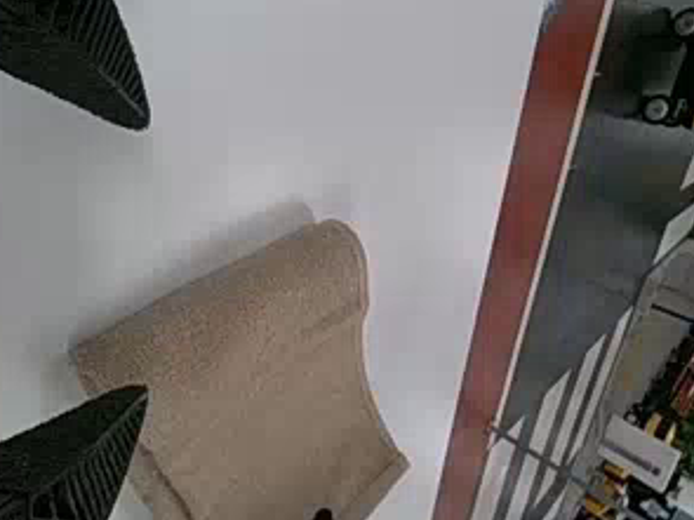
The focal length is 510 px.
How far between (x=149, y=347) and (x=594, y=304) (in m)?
4.857

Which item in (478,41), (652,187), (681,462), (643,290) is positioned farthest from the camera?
(681,462)

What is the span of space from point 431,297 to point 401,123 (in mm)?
196

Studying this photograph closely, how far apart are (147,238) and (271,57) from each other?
119 mm

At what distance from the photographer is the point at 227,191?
0.290 meters

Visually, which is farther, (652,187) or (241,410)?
(652,187)

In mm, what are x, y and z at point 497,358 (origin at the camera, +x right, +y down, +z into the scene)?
(944, 621, 3194)

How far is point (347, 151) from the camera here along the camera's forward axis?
347mm

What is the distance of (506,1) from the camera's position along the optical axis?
0.418 m

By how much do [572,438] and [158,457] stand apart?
261.11 inches

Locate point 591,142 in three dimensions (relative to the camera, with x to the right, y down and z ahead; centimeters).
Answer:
(148.0, -71.2, 305.4)

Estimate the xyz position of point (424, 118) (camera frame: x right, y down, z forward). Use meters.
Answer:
(0.060, -0.110, 0.397)

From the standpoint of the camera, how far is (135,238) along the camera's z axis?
260 mm

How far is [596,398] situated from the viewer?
609.2cm

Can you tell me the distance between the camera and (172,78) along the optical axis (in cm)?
24.4

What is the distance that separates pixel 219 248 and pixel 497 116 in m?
0.304

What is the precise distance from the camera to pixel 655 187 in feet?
15.282

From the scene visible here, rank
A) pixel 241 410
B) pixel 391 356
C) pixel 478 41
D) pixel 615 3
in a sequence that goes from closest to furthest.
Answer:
1. pixel 241 410
2. pixel 478 41
3. pixel 391 356
4. pixel 615 3

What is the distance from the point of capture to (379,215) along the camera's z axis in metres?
0.399

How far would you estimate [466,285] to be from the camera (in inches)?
21.92

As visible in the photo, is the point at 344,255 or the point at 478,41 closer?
the point at 344,255

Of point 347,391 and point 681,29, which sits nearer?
point 347,391

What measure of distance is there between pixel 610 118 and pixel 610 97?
0.176 metres
